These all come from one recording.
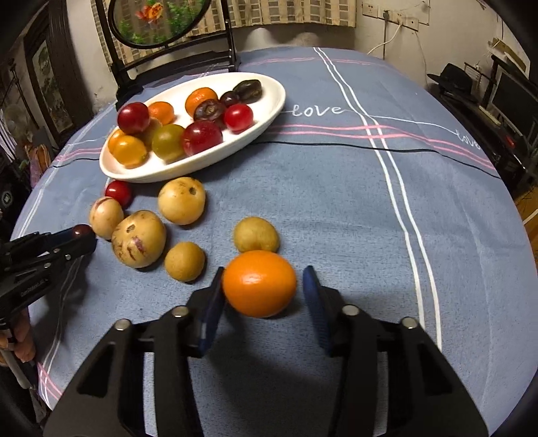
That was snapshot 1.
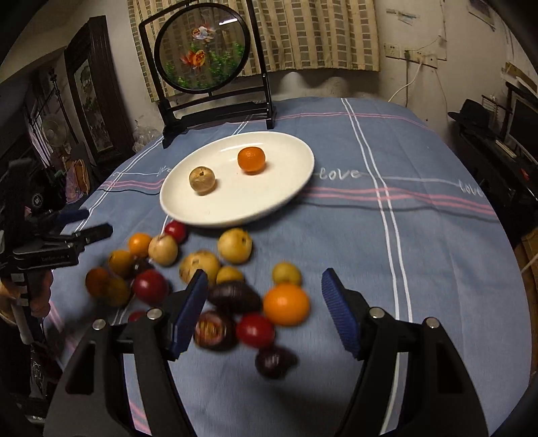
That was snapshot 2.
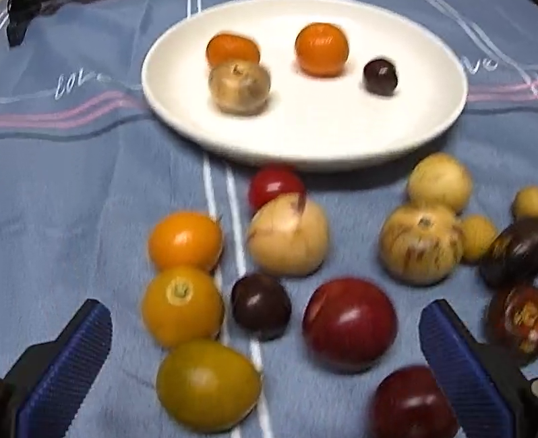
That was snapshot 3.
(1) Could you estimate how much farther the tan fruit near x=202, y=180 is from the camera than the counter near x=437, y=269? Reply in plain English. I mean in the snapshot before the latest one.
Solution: Roughly 15.1 centimeters farther from the camera.
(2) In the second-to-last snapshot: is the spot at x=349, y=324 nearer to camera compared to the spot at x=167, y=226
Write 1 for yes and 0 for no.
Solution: 1
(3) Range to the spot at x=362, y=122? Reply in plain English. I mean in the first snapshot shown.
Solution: It's roughly 20.2 centimeters from the lens.
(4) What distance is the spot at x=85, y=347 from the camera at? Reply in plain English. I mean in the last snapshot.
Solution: About 9.3 centimeters from the camera.
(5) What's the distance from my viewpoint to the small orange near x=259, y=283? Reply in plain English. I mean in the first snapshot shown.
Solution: It's roughly 9.5 centimeters from the lens.
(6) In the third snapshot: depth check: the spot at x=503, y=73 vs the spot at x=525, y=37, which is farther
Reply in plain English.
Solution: The spot at x=525, y=37 is the more distant one.
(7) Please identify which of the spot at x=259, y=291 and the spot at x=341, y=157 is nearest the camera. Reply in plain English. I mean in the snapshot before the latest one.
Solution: The closer one is the spot at x=259, y=291.
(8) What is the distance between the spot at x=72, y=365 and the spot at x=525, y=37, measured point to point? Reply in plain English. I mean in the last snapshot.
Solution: Around 54.0 centimeters, point to point.
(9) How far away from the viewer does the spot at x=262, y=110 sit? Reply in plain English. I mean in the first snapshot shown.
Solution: Around 23.5 centimeters.
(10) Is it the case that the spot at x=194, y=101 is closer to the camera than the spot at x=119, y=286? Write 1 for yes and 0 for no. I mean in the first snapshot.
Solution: 0
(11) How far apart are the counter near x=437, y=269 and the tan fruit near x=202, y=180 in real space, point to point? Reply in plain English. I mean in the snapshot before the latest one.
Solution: The distance is about 34.7 centimeters.
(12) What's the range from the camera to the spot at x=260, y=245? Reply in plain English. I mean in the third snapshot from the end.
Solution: 12.3 centimeters, roughly.
